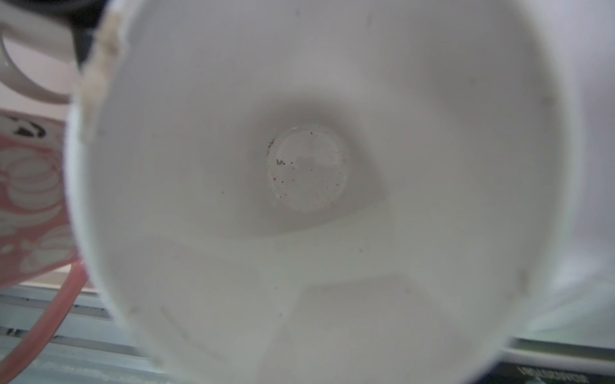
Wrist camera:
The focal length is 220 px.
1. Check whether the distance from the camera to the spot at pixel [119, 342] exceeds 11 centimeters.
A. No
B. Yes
B.
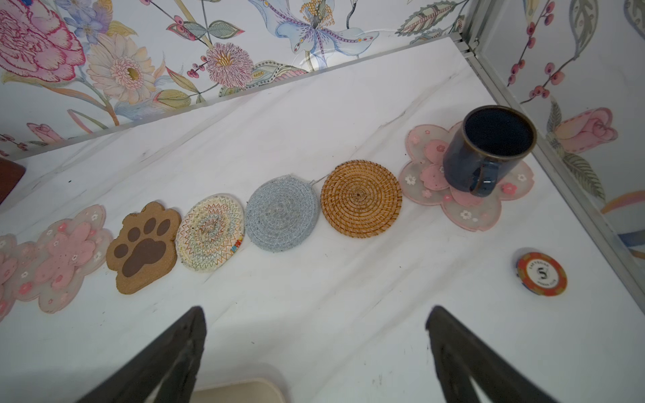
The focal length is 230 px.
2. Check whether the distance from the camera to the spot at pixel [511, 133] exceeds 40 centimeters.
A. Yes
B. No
B.
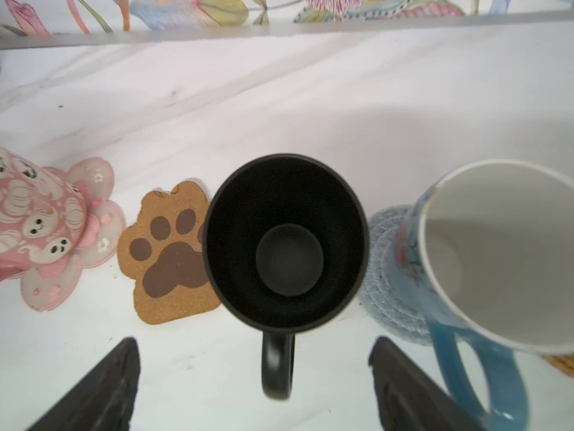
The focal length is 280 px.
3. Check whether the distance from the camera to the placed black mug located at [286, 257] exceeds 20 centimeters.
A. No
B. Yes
B.
